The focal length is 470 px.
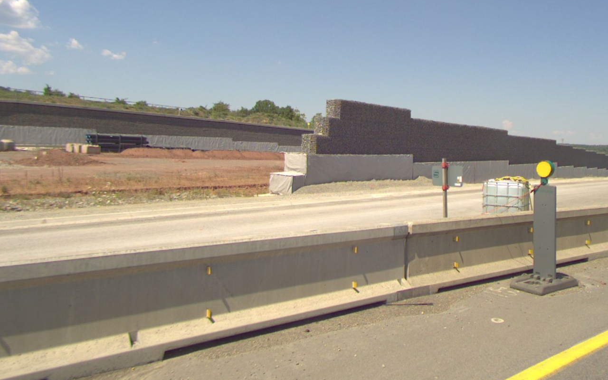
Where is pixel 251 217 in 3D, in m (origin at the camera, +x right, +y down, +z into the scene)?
(-1.33, 0.68, 12.42)

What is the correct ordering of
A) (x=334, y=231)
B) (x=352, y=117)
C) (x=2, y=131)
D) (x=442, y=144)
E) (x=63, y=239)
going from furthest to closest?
(x=2, y=131) → (x=442, y=144) → (x=352, y=117) → (x=334, y=231) → (x=63, y=239)

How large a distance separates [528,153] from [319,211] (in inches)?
1683

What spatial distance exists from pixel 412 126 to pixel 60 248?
26986 millimetres

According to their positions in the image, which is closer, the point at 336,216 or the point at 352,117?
the point at 336,216

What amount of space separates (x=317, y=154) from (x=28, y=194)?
12620 millimetres

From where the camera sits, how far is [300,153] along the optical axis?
79.3 feet

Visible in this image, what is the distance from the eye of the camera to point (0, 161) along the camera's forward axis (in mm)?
35115

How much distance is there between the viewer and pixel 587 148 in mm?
74849

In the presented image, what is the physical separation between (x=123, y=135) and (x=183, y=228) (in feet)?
160

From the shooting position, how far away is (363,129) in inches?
1094

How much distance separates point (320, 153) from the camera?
24.7m

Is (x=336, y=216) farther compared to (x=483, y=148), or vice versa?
(x=483, y=148)

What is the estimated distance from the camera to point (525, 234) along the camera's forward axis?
6214mm

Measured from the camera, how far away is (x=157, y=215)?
12725mm

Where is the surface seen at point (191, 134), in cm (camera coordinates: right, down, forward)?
(-1576, -760, 6797)

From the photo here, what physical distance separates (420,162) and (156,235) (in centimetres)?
2580

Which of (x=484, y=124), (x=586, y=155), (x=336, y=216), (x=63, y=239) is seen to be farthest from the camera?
(x=586, y=155)

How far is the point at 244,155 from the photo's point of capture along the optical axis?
6322 cm

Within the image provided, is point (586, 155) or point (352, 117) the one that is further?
point (586, 155)

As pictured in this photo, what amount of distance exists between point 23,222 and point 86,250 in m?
4.03

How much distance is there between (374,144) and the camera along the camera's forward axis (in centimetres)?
2877

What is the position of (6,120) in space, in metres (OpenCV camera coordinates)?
(-30.93, -7.11, 51.84)
